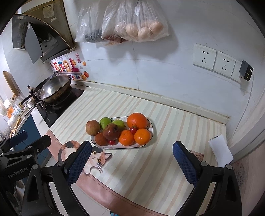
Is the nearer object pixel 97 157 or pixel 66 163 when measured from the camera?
pixel 66 163

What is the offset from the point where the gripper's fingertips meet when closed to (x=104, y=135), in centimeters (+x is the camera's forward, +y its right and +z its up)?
(24.9, -10.7, -5.1)

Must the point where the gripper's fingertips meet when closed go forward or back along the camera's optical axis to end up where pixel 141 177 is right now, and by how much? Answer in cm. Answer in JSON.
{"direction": "forward", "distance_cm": 19.1}

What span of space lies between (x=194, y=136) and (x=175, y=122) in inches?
4.62

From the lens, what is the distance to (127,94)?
2.111 ft

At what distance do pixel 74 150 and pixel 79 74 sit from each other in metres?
0.637

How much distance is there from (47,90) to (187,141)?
2.990 ft

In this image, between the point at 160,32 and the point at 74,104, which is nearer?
the point at 160,32

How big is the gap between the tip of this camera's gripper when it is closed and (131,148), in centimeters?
27.4

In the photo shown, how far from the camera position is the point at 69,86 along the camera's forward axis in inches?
26.31

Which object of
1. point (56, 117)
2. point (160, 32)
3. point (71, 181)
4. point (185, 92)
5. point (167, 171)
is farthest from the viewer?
point (56, 117)

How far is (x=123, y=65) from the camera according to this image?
0.506 metres

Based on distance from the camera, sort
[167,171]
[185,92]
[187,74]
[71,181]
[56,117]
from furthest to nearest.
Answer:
[56,117], [185,92], [187,74], [167,171], [71,181]

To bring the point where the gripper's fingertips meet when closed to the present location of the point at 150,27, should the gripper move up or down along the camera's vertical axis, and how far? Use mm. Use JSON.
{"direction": "up", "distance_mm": 305}

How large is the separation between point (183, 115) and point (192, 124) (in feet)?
0.220

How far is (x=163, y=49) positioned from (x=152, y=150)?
1.353ft

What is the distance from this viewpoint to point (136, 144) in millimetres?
402

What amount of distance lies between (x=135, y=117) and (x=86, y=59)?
0.538 metres

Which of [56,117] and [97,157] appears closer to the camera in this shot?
[97,157]

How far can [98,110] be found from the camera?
0.588 metres

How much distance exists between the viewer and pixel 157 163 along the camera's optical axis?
1.149 feet

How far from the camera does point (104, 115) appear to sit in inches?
21.64

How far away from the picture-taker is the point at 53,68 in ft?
3.038

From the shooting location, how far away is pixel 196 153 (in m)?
0.342

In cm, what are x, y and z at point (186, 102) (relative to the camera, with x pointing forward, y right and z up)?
(47.2, 28.1, 5.6)

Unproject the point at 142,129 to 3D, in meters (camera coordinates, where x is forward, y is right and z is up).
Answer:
(0.383, 0.039, -0.063)

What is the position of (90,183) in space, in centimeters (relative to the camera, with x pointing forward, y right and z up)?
(31.6, -16.7, -28.0)
